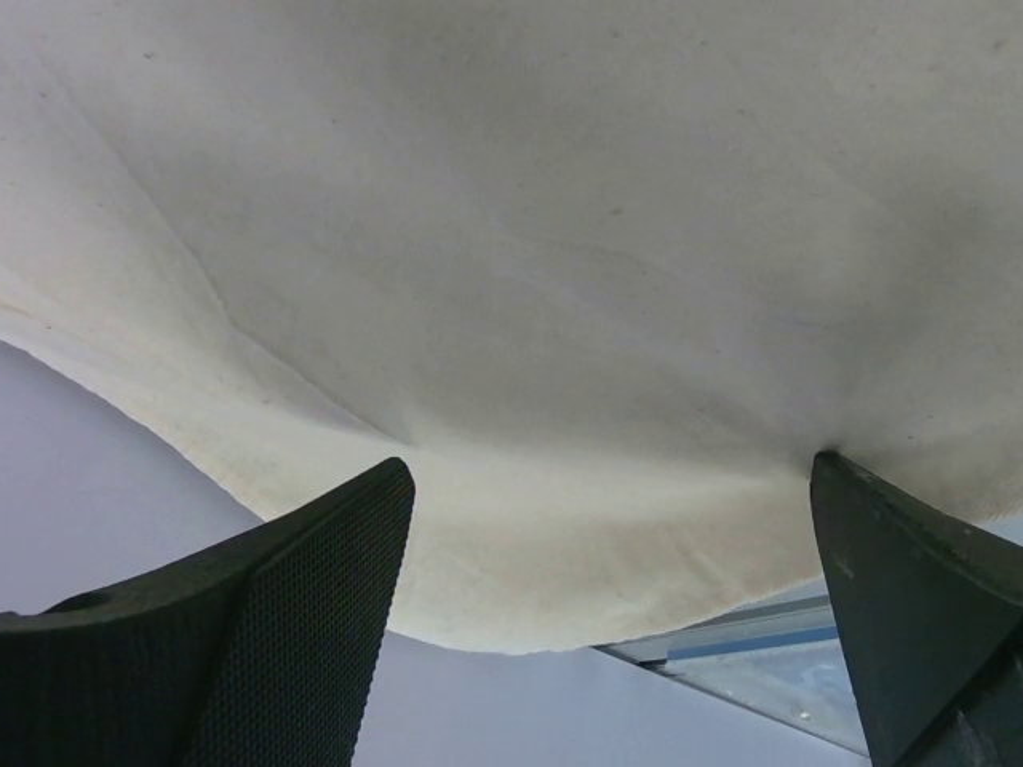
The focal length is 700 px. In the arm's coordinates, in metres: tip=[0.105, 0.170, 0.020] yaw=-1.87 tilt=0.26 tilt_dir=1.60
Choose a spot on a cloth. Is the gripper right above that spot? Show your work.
Cloth: pixel (593, 251)
Where the gripper would land: (615, 430)
Offset right in the picture ≈ -0.007 m
Offset up in the picture ≈ 0.048 m
Picture right, in the arm's axes = (cos(yaw), sin(yaw)) = (cos(-1.87), sin(-1.87)) = (-0.295, -0.956)
Picture up, in the arm's axes = (-sin(yaw), cos(yaw)) = (0.956, -0.295)
Move = offset right · picture right + offset up · picture up = -0.007 · (-0.295, -0.956) + 0.048 · (0.956, -0.295) = (0.048, -0.007) m
New position = tip + move = (0.105, 0.170) + (0.048, -0.007) = (0.153, 0.163) m
Length of the move = √(0.048² + (-0.007)²) = 0.049 m
Lined up (within 0.02 m)? 0.049 ≥ 0.02, so no
